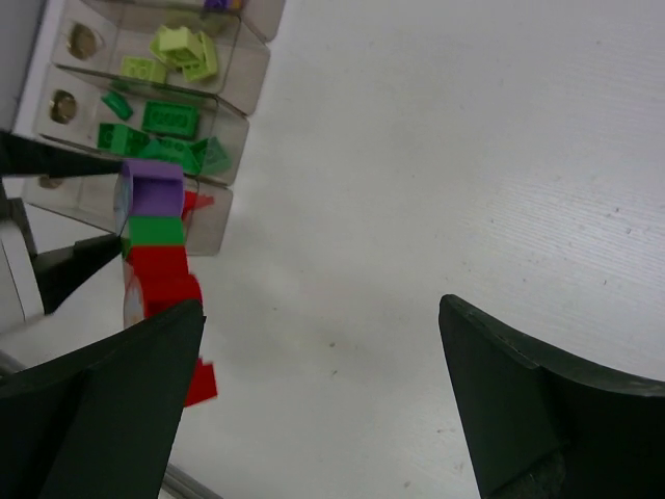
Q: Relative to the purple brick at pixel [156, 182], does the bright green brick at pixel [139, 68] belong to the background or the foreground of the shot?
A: the background
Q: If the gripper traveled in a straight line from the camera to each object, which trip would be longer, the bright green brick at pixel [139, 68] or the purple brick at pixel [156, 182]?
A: the bright green brick
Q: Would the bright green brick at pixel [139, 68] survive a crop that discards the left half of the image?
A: no
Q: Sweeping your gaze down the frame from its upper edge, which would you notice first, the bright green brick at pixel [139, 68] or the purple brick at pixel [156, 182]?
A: the bright green brick
